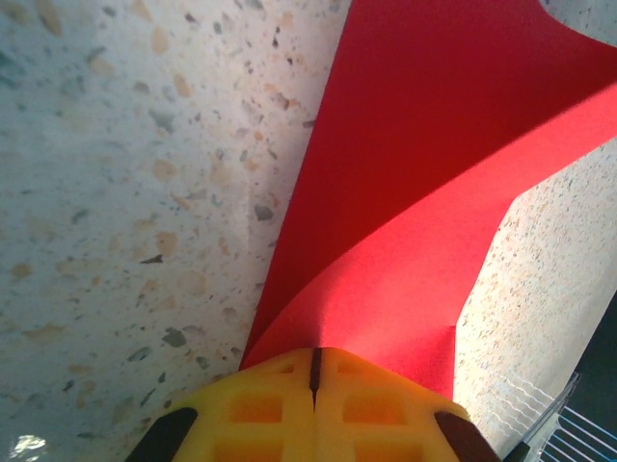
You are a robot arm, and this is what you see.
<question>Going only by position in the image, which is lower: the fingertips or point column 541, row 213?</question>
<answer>the fingertips</answer>
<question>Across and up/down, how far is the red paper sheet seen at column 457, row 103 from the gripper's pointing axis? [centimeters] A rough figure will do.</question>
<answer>right by 3 centimeters and up by 6 centimeters</answer>
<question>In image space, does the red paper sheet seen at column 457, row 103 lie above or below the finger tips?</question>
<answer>above</answer>
